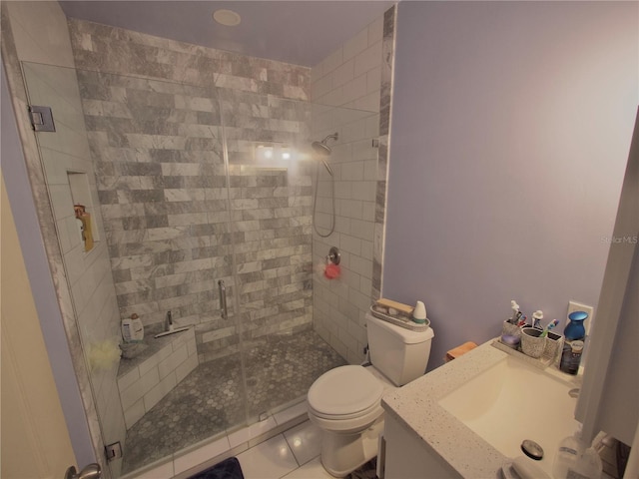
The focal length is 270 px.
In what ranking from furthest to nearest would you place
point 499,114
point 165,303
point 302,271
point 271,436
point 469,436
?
1. point 302,271
2. point 165,303
3. point 271,436
4. point 499,114
5. point 469,436

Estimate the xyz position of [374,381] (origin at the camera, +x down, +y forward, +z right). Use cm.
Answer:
(83, 155, 32)

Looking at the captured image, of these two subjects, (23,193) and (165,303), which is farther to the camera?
(165,303)

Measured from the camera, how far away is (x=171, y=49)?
192 cm

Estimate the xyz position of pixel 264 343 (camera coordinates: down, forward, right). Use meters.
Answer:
(0.96, 2.44, -0.51)

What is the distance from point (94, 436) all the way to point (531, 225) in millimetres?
2220

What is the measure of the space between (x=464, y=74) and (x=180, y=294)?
7.98ft

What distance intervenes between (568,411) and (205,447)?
1.85 meters

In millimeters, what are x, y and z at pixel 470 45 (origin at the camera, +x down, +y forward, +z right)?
(-925, 1263, 720)

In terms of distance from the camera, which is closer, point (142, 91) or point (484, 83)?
point (484, 83)

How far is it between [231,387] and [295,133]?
7.10 ft

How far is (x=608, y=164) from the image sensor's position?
0.94 metres

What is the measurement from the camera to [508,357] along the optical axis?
44.0 inches

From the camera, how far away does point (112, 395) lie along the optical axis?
1549 mm

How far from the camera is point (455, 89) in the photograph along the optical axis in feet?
4.42

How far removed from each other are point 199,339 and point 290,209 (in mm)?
1388

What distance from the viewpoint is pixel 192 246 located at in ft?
7.16

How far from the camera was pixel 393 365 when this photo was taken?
159 centimetres

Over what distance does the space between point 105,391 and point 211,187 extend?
57.9 inches

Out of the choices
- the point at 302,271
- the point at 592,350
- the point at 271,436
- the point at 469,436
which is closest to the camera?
the point at 592,350

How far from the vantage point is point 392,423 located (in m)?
0.89

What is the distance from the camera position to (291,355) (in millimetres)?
2436

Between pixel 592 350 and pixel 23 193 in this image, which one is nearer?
pixel 592 350
